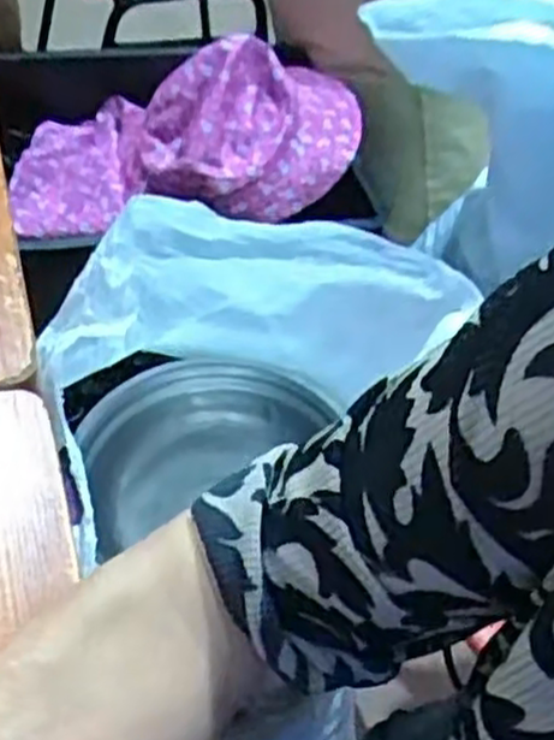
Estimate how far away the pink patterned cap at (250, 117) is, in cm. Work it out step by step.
Endpoints: (141, 132), (362, 132)
True size ≈ 27.2 cm
Size in the image = 362 - 141 = 221 px
Focal length ≈ 930 px
Distance from the camera = focal length · true size / size in the image = 930 · 27.2 / 221 = 114.5 cm
